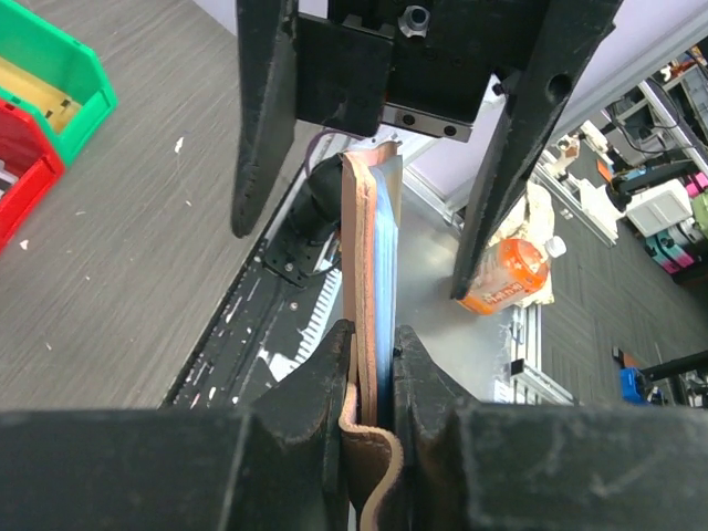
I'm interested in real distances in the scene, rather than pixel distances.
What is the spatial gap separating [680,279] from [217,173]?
15.958 ft

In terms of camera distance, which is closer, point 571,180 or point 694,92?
point 571,180

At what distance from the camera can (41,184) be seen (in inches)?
18.73

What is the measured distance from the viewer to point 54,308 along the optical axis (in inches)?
18.32

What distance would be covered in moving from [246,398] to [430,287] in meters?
0.399

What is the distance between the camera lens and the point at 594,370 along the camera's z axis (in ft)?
8.970

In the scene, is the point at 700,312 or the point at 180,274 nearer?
the point at 180,274

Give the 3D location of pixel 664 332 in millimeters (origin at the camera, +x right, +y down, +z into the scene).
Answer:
(2522, 544, 3732)

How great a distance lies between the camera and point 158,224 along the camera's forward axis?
57.1 centimetres

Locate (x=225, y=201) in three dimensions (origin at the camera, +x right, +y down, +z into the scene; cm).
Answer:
(-17.0, -8.4, 64.4)

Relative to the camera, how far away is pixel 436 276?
849 mm

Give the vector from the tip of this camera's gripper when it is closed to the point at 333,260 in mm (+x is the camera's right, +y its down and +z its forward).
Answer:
(-34, -26, 566)

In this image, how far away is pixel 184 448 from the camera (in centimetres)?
3.3

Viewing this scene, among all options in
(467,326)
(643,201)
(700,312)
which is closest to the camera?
(467,326)

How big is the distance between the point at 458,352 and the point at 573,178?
35.80 inches

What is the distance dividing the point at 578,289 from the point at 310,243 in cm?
285.5

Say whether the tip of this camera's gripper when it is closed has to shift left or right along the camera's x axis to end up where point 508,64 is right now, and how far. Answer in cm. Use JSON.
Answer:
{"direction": "right", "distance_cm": 5.4}

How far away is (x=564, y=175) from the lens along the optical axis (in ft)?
4.632

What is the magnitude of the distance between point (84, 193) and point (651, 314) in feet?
13.755

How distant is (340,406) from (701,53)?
3.214ft

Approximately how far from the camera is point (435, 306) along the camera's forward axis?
2.648ft

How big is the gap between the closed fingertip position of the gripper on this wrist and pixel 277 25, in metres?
0.105

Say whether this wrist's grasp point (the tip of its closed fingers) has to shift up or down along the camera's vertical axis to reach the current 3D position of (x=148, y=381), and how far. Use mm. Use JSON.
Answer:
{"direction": "down", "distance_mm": 97}

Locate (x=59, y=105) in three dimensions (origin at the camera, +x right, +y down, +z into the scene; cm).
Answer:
(-33.3, -18.1, 55.4)

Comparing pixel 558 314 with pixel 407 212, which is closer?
pixel 407 212

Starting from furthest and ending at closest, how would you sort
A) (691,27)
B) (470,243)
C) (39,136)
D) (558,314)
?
(558,314), (691,27), (39,136), (470,243)

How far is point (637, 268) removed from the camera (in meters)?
3.991
